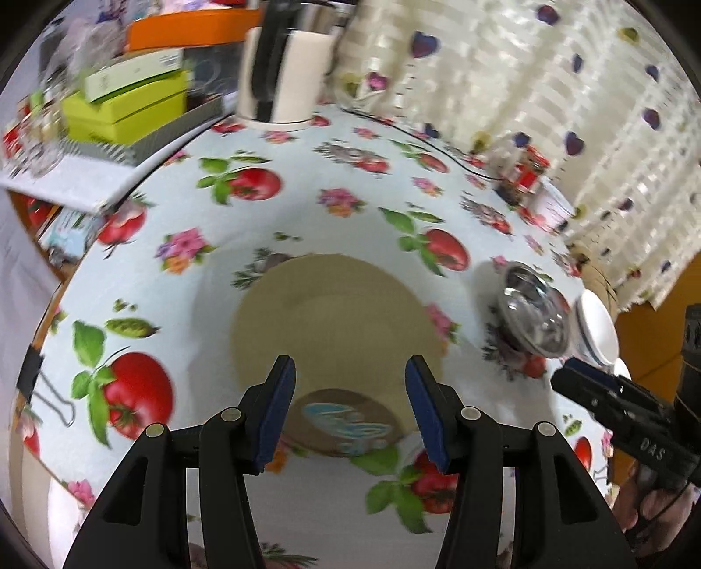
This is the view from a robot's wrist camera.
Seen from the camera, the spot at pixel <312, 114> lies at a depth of 392 mm.
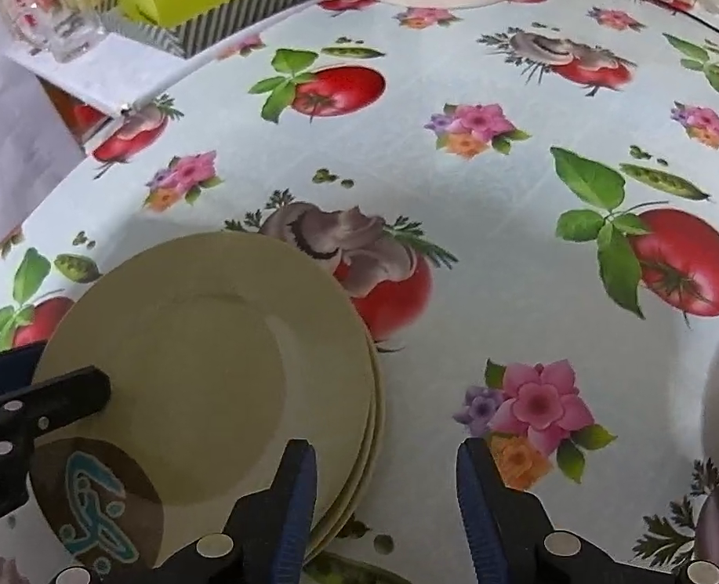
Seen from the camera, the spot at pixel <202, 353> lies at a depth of 176 mm.
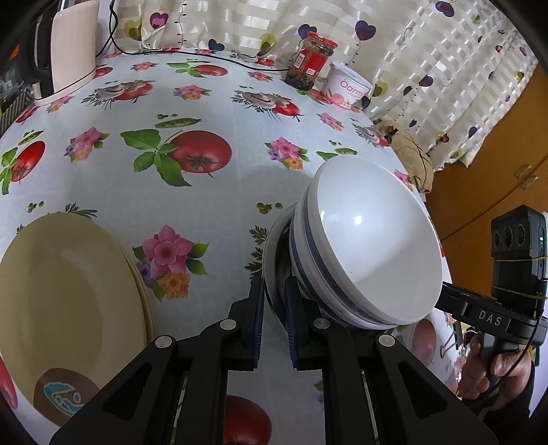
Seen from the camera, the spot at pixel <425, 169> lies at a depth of 561 mm.
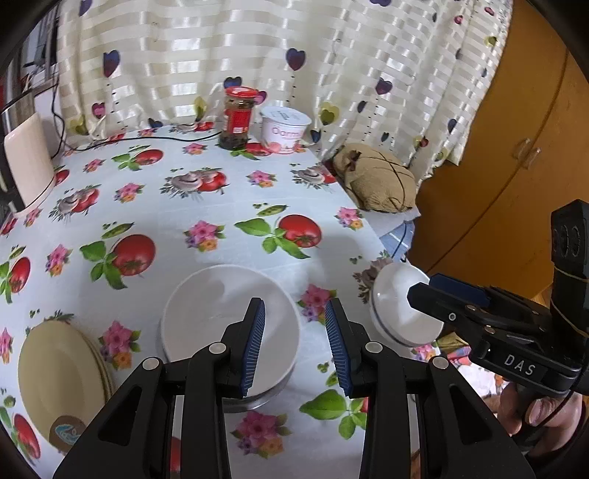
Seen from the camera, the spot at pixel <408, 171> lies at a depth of 694 mm.
